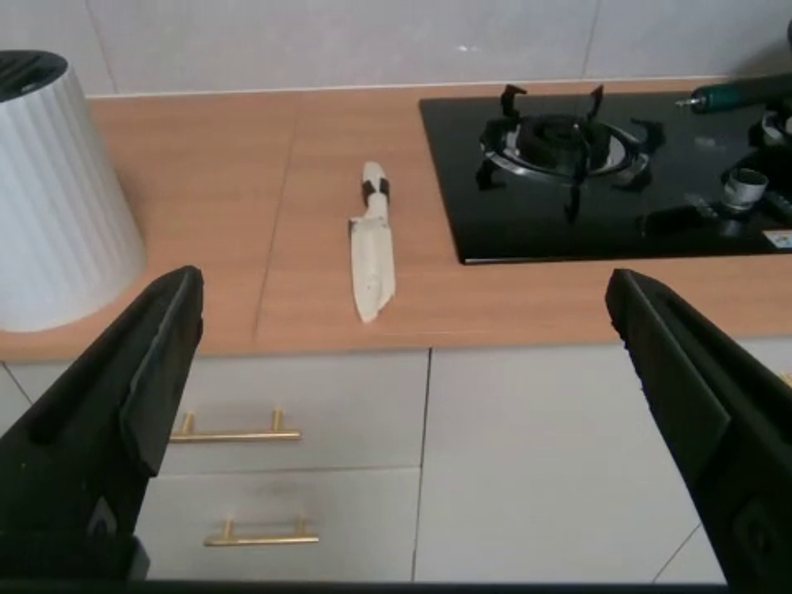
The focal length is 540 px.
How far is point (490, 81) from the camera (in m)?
0.92
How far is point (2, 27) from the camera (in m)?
0.85
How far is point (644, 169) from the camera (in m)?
0.67
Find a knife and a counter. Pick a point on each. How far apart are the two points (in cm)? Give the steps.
Knife: at (370, 261), depth ≈ 52.6 cm
Counter: at (226, 208), depth ≈ 63.0 cm
Difference in the image plane ≈ 18.1 cm
Depth difference = 63.0 - 52.6 = 10.4 cm
Total distance = sqrt(difference in the image plane^2 + depth difference^2) = sqrt(18.1^2 + 10.4^2) = 20.9 cm
